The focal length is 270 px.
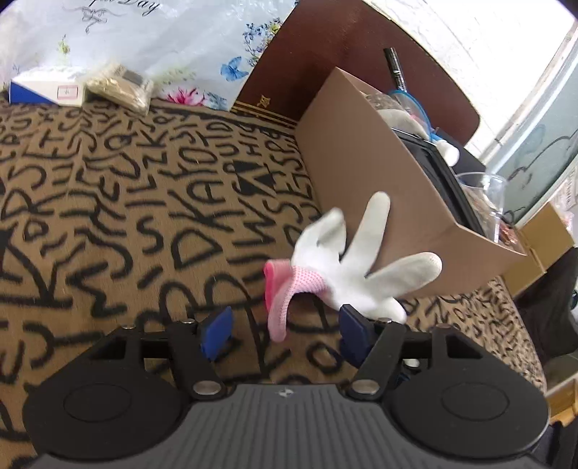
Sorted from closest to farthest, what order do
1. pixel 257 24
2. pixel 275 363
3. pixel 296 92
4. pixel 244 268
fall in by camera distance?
pixel 275 363
pixel 244 268
pixel 257 24
pixel 296 92

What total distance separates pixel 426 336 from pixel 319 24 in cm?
36.1

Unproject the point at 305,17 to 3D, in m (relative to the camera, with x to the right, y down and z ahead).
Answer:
(0.026, -0.284, 0.248)

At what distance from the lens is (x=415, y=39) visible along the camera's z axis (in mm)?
285

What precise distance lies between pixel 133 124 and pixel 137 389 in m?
0.257

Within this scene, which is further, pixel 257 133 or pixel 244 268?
pixel 257 133

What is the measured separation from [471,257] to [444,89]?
36.2cm

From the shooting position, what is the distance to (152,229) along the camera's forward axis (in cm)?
16.9

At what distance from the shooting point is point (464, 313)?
1.005ft

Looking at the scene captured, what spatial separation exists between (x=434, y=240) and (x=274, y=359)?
12.7 cm

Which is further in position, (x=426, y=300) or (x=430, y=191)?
(x=426, y=300)

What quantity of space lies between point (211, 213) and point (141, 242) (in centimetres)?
6.4

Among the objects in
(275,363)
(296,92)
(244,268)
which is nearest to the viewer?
(275,363)

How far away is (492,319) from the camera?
34.4cm

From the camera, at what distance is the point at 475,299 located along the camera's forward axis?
1.164ft

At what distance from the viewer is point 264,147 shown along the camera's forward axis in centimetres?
30.3

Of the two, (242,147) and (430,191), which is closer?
(430,191)

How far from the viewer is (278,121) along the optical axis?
0.368m

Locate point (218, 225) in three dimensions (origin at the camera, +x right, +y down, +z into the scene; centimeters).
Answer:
(-5.1, -1.4, 20.1)

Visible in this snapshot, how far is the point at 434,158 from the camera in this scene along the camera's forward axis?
239mm

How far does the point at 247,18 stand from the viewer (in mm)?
233

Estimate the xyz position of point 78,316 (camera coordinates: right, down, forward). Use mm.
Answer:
(-110, 39, 108)

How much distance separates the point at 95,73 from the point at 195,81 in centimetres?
13.3
